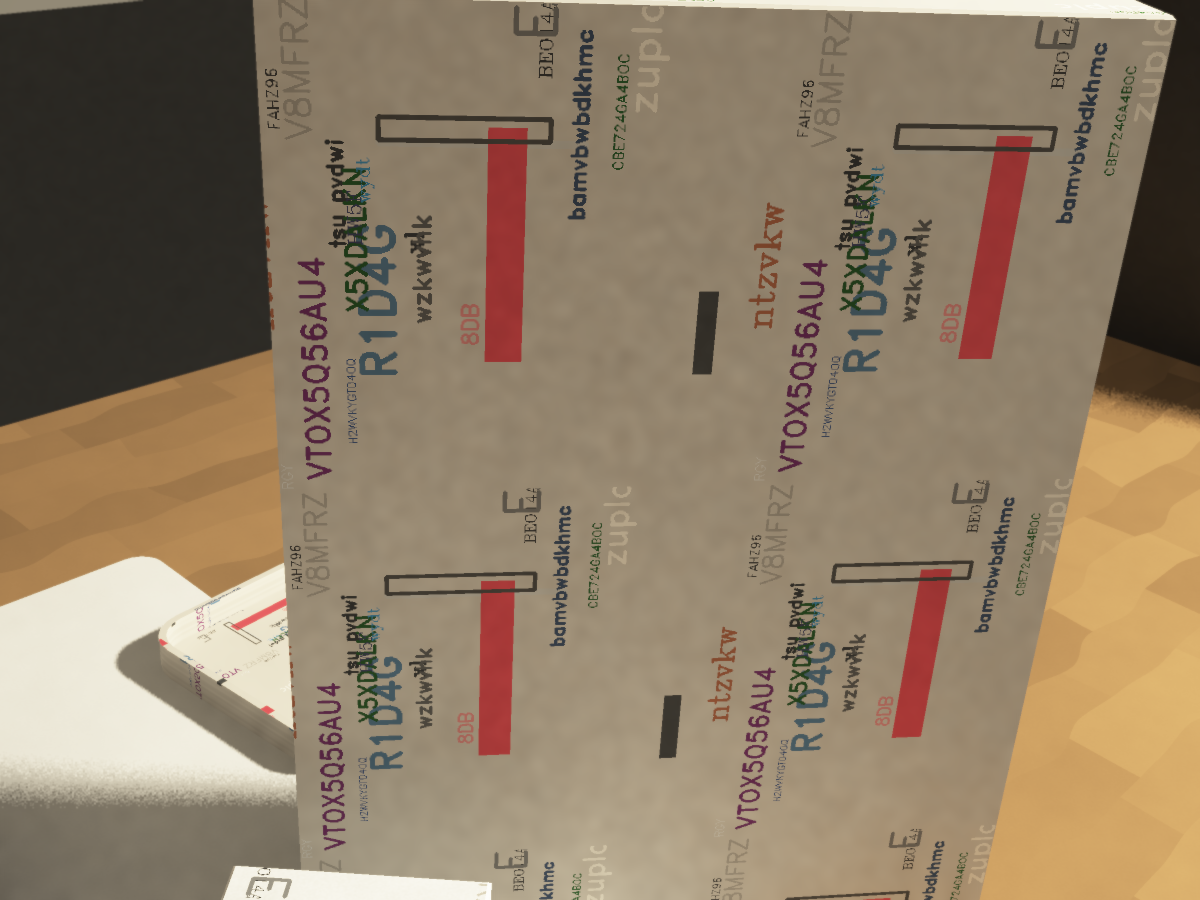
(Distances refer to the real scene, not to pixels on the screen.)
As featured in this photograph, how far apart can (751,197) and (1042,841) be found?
268 mm

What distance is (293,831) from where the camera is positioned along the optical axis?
470mm

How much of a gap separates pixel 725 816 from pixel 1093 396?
1.591ft

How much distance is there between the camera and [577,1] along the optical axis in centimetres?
30.7

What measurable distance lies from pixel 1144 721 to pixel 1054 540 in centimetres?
19.9

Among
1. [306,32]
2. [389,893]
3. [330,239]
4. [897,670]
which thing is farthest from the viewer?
[897,670]

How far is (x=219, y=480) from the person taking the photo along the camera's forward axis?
67.9 centimetres

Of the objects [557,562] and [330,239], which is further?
[557,562]

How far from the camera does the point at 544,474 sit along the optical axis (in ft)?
1.173

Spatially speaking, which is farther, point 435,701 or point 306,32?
point 435,701

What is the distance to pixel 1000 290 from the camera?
13.81 inches

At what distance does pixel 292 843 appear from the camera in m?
0.465

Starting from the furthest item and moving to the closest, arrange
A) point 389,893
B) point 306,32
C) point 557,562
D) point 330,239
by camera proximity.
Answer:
point 557,562, point 389,893, point 330,239, point 306,32

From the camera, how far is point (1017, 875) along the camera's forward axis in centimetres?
47.2

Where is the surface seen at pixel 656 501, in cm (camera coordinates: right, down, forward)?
(1.4, 1.3, 36.5)

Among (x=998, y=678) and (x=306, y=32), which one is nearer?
(x=306, y=32)

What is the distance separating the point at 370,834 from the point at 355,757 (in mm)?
27

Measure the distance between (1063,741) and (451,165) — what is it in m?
0.341

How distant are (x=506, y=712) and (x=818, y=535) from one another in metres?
0.095

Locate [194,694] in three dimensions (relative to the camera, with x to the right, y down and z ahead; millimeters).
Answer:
(-147, 89, 531)

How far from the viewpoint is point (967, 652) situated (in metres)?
0.400

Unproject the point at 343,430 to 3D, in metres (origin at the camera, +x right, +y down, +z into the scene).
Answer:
(-0.061, -0.005, 0.345)

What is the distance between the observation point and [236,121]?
3728 millimetres
